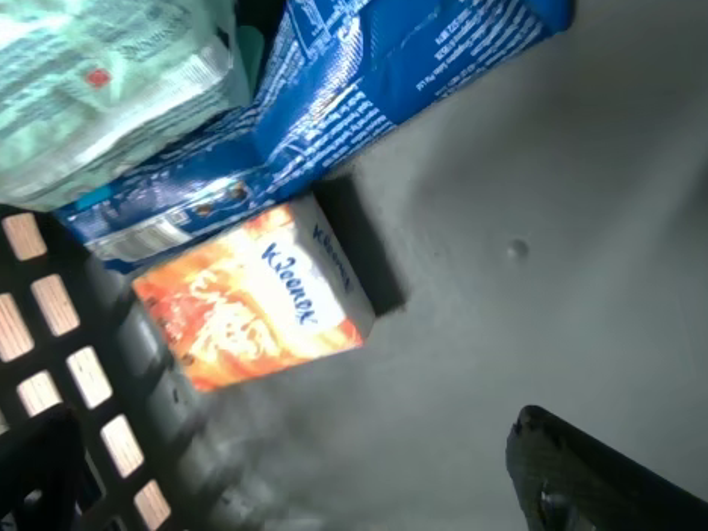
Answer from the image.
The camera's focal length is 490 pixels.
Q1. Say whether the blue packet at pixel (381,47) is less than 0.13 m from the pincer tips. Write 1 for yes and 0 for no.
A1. 1

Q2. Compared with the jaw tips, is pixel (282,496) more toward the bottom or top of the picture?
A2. bottom

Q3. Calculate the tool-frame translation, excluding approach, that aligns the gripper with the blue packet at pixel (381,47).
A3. 0.023 m right; 0.066 m up

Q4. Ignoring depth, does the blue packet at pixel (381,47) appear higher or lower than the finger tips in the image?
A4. higher

